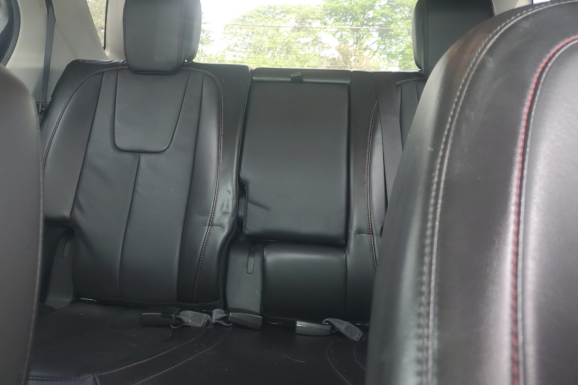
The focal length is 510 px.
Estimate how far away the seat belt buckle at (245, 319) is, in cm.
104.0
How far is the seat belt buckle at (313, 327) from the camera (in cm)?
103.0
